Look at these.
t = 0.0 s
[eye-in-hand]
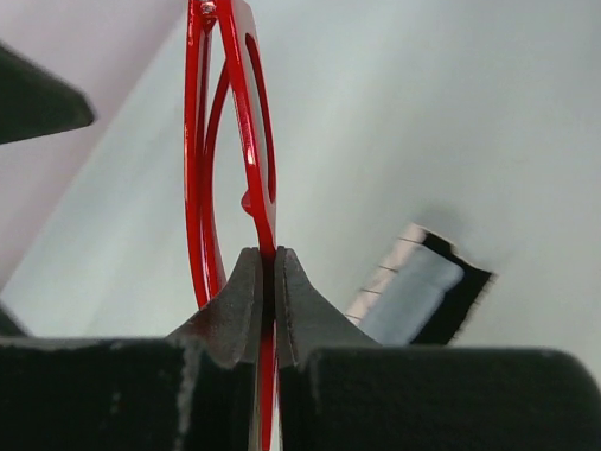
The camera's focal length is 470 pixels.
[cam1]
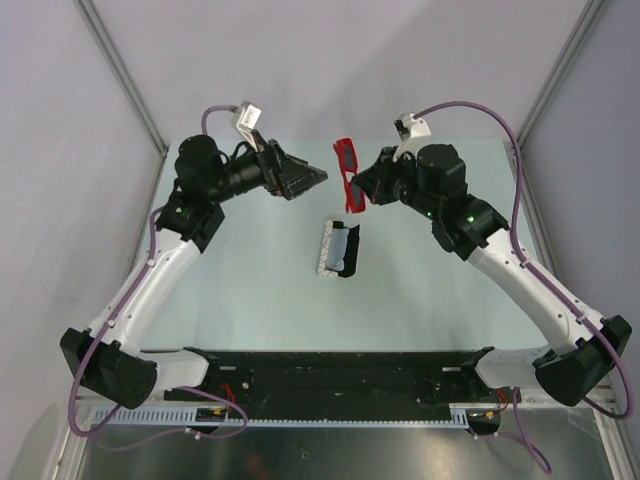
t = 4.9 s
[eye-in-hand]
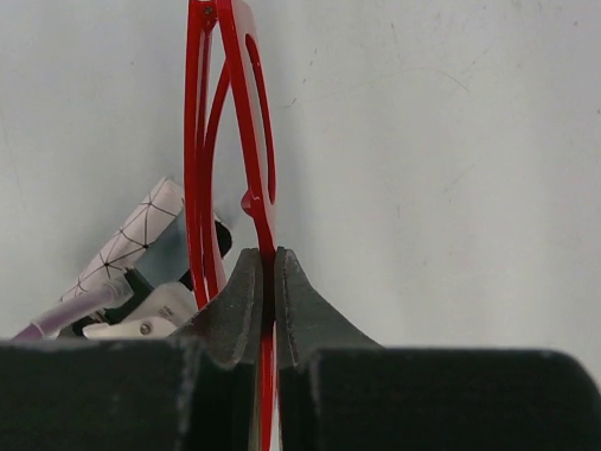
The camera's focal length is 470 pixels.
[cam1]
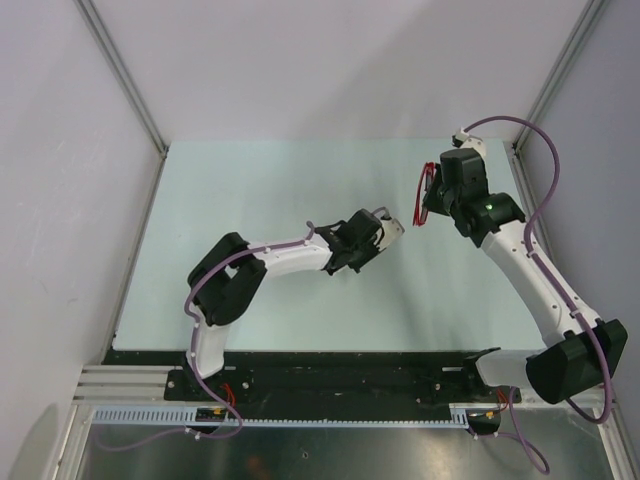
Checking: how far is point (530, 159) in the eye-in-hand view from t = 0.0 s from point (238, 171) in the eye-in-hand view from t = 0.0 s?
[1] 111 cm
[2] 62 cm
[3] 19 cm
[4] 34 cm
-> 4
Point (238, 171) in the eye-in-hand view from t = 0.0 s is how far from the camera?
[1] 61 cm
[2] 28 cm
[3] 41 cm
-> 1
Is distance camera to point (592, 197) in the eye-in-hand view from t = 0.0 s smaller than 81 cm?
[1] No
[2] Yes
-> 2
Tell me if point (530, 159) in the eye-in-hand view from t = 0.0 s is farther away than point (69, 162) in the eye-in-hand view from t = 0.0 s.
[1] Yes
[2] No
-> 2
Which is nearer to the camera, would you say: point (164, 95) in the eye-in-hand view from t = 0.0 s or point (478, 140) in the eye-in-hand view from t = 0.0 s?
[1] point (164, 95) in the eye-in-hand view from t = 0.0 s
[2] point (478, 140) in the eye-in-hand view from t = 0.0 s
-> 2
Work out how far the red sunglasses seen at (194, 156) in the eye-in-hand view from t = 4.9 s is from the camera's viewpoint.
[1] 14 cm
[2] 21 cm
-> 1
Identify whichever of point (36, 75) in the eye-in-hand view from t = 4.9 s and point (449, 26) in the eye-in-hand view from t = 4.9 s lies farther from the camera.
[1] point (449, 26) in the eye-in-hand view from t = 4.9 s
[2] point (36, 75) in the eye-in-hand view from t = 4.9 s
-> 2
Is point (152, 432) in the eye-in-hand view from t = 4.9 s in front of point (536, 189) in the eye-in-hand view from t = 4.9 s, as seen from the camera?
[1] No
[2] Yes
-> 2
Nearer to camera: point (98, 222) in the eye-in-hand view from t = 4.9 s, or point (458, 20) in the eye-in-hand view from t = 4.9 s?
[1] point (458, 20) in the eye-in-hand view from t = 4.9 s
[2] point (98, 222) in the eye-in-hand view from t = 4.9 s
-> 1
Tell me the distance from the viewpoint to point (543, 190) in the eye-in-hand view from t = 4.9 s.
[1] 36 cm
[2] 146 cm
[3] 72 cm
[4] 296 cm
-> 1
